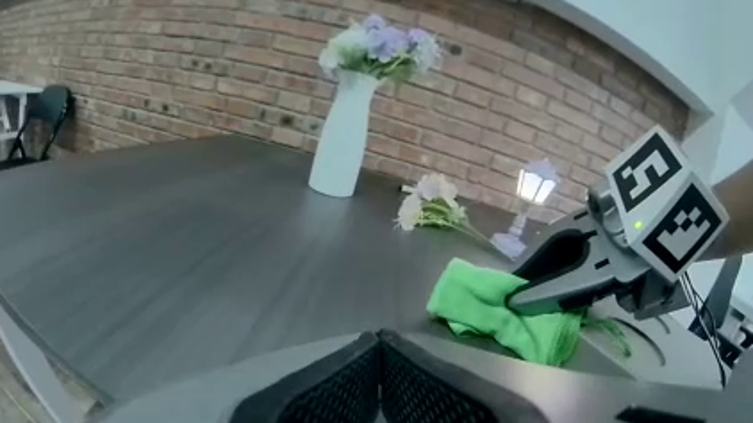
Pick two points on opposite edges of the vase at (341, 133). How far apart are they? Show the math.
True size ≈ 8.5 cm
Edges: (323, 129), (366, 140)
Apparent size = √((366 - 323)² + (140 - 129)²) = 44 px
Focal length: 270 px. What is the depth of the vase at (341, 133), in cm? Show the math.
Depth = focal length × true size / apparent size = 270 × 8.5 / 44 = 52.2 cm
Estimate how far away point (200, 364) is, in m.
0.135
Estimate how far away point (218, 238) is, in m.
0.270
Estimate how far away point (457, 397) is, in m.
0.062
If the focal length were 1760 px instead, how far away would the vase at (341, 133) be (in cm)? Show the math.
Depth = focal length × true size / apparent size = 1760 × 8.5 / 44 = 340.0 cm
